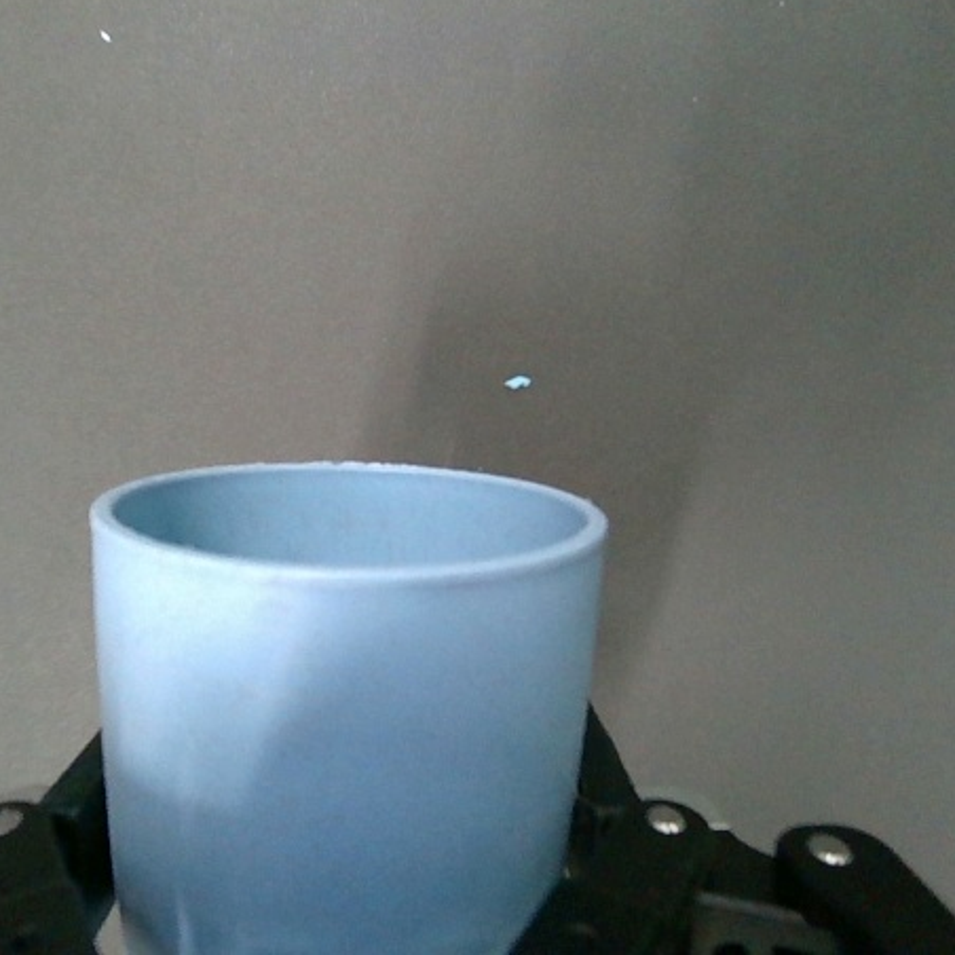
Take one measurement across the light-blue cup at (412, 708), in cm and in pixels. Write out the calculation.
Real span ≈ 6.5 cm
Edges: (102, 708), (584, 708)
Span in pixels = 584 - 102 = 482 px
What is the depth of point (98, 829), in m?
0.124
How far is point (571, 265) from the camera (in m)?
0.240
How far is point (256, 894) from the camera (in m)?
0.098
